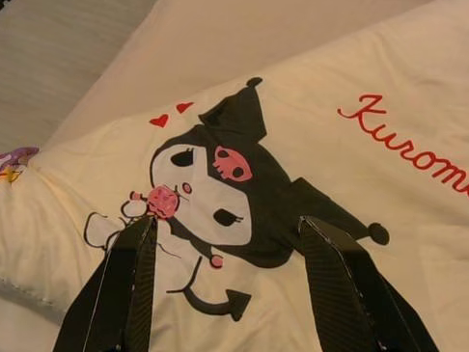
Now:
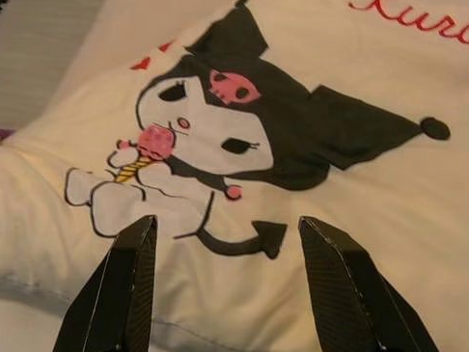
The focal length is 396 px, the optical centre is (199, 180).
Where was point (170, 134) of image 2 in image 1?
[175, 197]
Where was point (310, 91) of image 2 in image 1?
[291, 180]
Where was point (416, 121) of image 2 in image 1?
[366, 224]
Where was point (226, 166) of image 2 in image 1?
[214, 236]
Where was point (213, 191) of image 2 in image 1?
[201, 256]
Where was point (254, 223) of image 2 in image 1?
[227, 291]
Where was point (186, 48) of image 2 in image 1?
[200, 117]
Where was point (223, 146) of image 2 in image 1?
[215, 216]
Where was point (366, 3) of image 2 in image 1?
[351, 113]
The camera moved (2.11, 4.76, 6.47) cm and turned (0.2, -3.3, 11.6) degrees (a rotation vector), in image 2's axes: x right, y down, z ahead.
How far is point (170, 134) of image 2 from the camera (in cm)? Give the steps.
In image 1: (175, 197)
Lens distortion: small
Without the rotation = (175, 197) rotated by (-0.2, 3.3, -11.6) degrees = (202, 201)
Parallax in y = 201 - 134 = 67 px
Pixels from centre = 201 - 180 = 21 px
Depth = (focal length * move down - pixels from centre * move ahead) / parallax = (396 * 4.76 - 21 * 6.47) / 67 = (1884.96 - 135.87) / 67 = 1749.09 / 67 = 26.1 cm
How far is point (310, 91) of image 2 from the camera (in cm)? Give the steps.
In image 1: (291, 180)
Lens distortion: small
Without the rotation = (291, 180) rotated by (-0.2, 3.3, -11.6) degrees = (313, 160)
Parallax in y = 160 - 91 = 69 px
Pixels from centre = 160 - 180 = -20 px
Depth = (focal length * move down - pixels from centre * move ahead) / parallax = (396 * 4.76 - (-20) * 6.47) / 69 = (1884.96 - (-129.4)) / 69 = 2014.36 / 69 = 29.2 cm
